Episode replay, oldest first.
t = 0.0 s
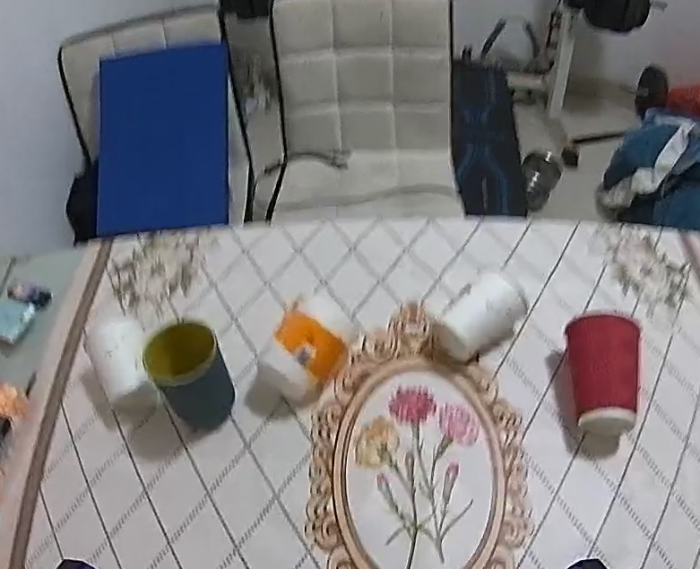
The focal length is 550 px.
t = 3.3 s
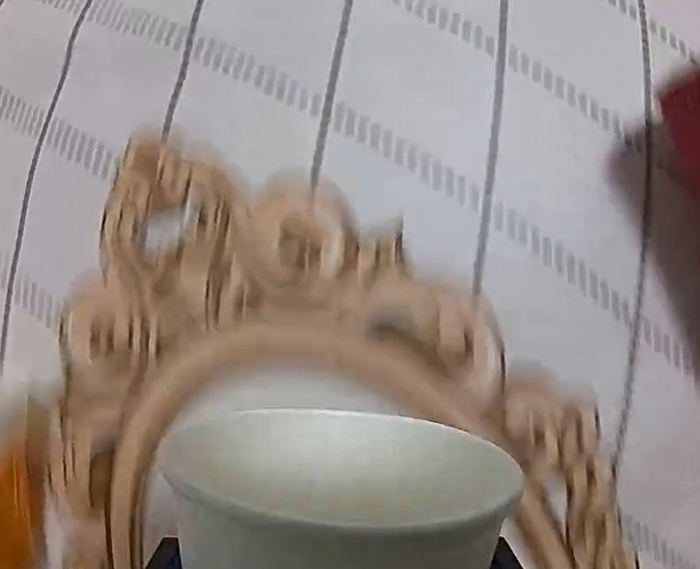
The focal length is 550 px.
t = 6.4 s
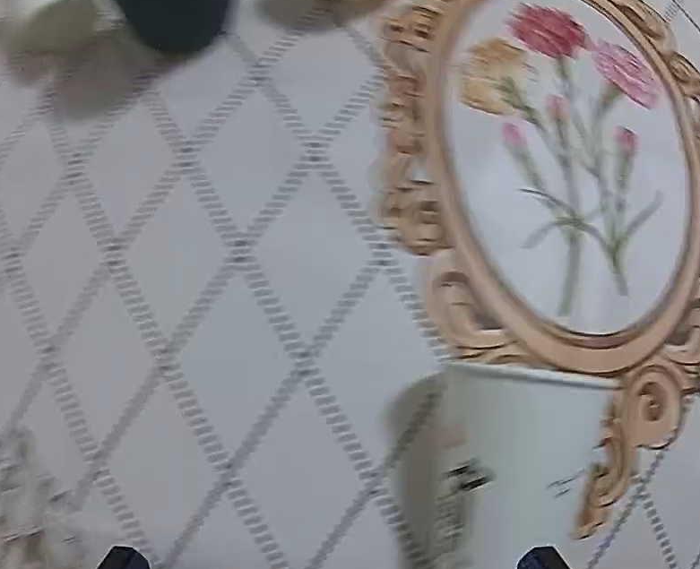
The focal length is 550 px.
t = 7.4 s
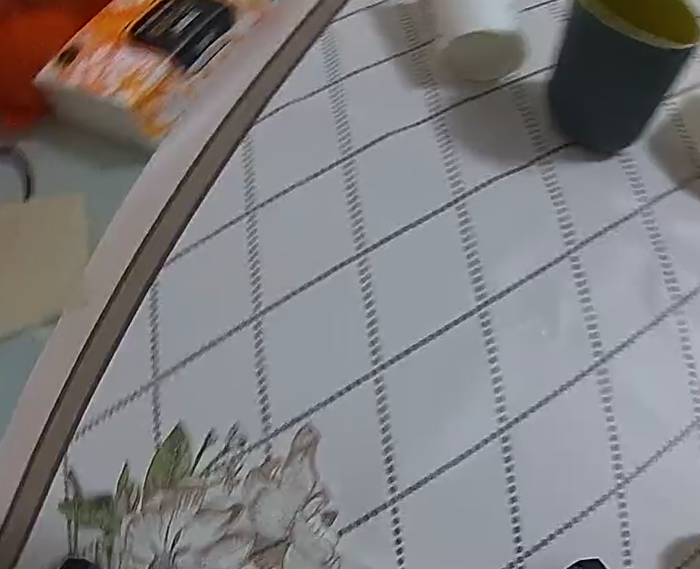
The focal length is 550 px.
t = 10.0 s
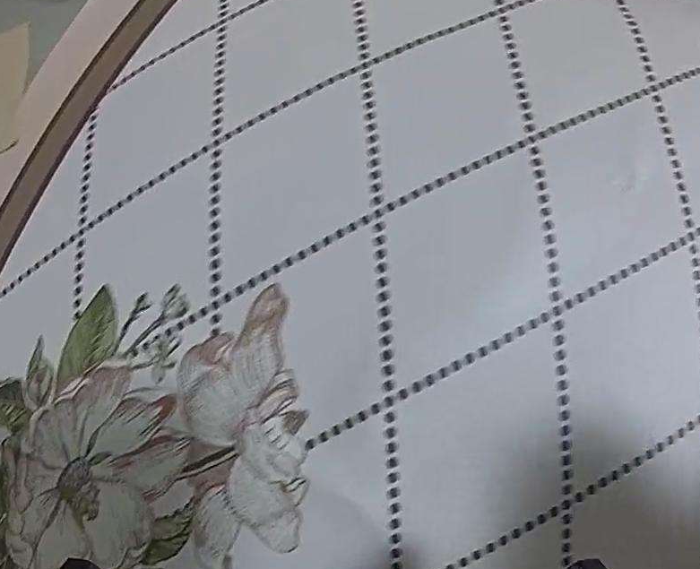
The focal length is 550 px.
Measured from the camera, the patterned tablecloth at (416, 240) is 181 mm away.
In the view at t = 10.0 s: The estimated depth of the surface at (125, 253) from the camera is 193 mm.
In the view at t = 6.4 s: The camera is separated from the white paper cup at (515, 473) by 179 mm.
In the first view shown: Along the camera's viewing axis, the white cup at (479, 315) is 546 mm out.
